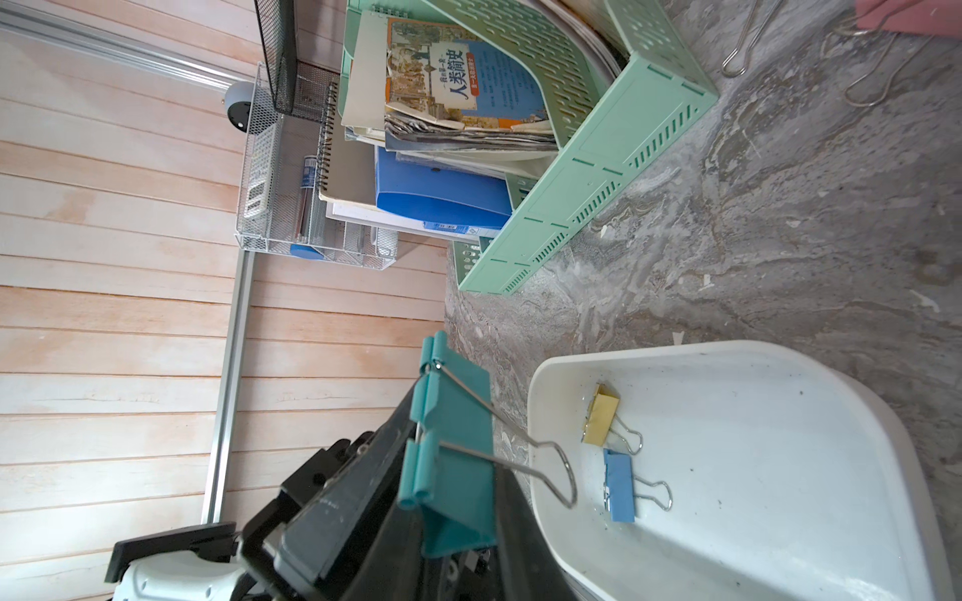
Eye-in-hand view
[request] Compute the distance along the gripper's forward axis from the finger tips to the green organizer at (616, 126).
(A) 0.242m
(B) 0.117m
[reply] A
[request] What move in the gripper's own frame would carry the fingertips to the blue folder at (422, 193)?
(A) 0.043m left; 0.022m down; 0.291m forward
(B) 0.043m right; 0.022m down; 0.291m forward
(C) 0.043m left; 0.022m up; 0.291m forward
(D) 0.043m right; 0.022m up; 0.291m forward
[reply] C
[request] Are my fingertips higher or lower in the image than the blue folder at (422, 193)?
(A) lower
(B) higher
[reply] A
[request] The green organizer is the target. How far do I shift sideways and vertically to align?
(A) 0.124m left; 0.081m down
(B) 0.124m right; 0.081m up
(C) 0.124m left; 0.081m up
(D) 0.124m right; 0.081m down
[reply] B
